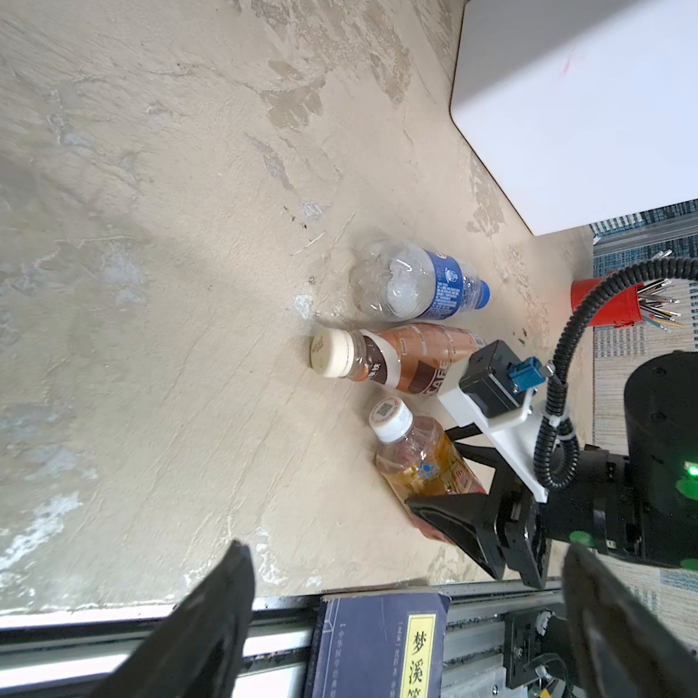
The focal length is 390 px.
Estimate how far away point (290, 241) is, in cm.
27.9
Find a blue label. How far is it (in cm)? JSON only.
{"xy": [447, 270], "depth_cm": 33.1}
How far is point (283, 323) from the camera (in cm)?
26.8
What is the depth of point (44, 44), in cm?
18.4
